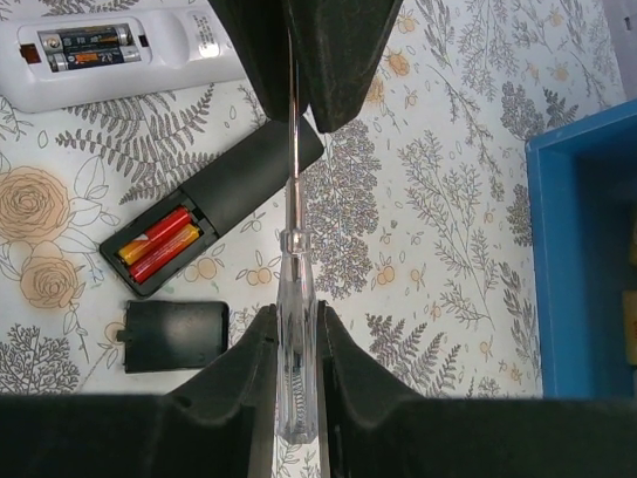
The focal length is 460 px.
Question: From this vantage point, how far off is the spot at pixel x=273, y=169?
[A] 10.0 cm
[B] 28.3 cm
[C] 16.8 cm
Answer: [B]

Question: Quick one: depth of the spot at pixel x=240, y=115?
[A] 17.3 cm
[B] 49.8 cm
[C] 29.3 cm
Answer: [C]

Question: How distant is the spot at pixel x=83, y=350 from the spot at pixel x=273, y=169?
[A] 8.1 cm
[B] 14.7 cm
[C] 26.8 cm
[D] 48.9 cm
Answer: [B]

